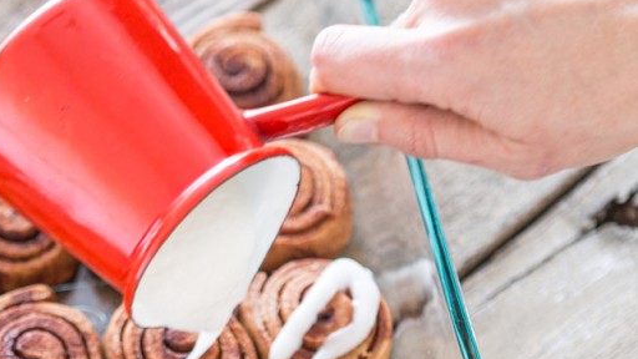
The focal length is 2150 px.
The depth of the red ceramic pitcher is 0.553 m.
